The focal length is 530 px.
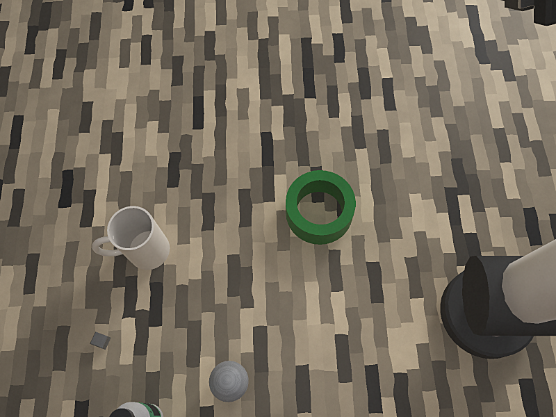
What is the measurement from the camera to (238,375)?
74.6cm

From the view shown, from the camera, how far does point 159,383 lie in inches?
31.23

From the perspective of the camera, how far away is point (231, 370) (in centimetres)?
74.7

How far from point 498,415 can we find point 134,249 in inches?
22.66

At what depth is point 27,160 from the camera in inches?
36.83

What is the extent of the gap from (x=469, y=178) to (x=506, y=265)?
0.27 m

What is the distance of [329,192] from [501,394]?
400 millimetres

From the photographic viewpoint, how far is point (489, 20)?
102.4 cm

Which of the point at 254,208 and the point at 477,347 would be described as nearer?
the point at 477,347

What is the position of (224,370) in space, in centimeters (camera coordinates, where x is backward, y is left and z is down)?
(-74.7, 7.5, 22.7)

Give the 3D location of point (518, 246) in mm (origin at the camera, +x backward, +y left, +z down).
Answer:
(-859, -389, 61)

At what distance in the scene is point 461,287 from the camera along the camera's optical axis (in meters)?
0.80

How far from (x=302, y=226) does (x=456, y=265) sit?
256mm

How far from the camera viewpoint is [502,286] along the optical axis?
65.1 centimetres

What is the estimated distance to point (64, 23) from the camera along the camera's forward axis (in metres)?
1.04

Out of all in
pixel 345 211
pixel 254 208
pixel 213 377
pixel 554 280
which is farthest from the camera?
pixel 254 208

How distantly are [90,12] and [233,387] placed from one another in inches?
30.48

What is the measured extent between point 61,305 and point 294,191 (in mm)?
410

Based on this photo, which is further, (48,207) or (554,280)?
(48,207)

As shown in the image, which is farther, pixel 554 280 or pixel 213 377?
pixel 213 377

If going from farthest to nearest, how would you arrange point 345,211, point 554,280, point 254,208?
point 254,208
point 345,211
point 554,280

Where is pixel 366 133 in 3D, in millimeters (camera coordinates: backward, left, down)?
(-940, -157, -133)

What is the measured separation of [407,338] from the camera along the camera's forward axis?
2.655ft
